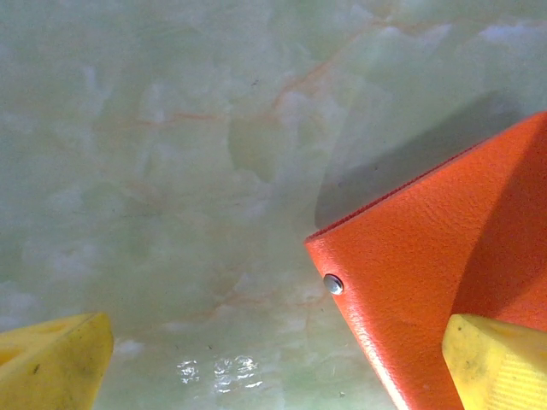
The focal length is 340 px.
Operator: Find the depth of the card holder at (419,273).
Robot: The card holder at (419,273) sits about 90 millimetres away.
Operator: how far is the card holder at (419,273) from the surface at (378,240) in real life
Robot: About 14 millimetres.
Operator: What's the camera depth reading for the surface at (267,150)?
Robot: The camera is 100 millimetres from the surface at (267,150).
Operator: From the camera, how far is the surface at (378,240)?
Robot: I'd say 89 millimetres.
